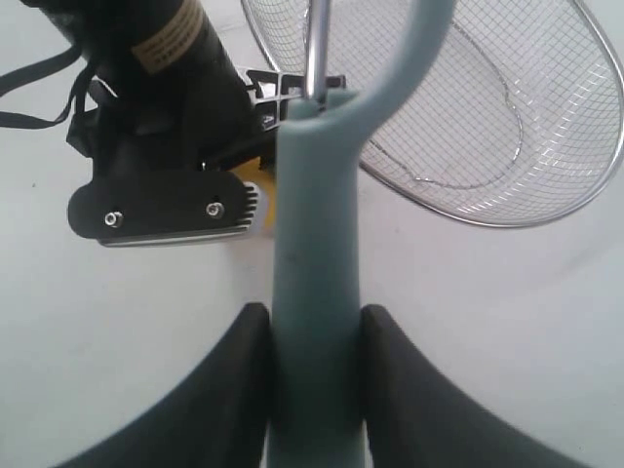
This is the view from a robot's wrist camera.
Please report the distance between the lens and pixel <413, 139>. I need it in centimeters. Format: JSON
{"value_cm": 36.8}
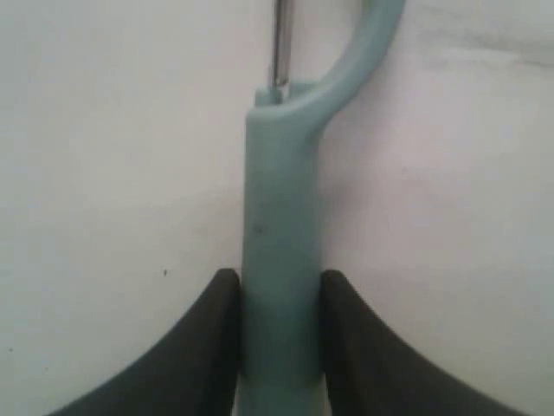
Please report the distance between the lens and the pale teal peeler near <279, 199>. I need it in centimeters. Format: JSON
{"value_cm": 10.1}
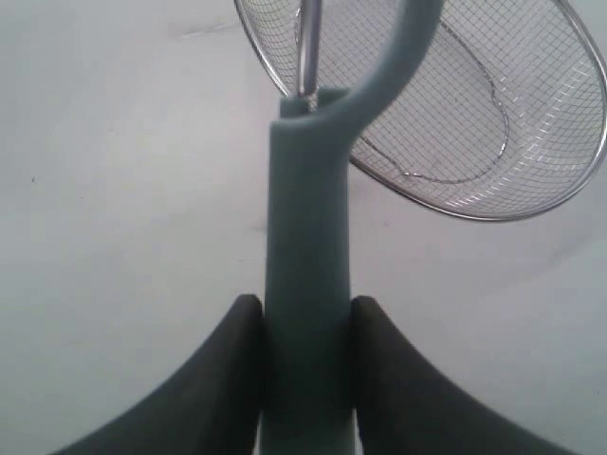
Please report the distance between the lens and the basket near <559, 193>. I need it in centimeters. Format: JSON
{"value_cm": 29.7}
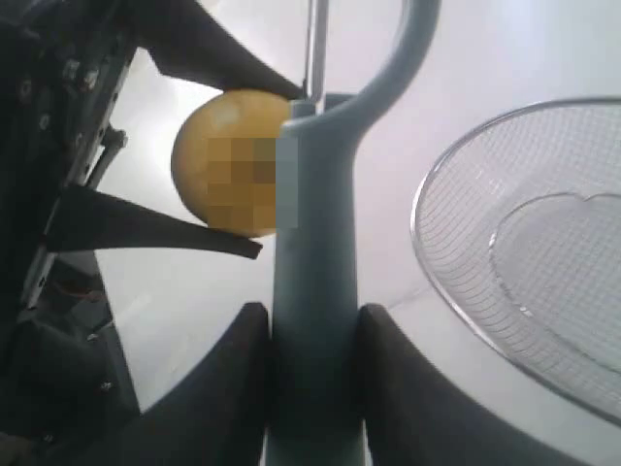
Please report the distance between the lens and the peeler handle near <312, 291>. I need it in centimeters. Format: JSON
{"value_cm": 10.4}
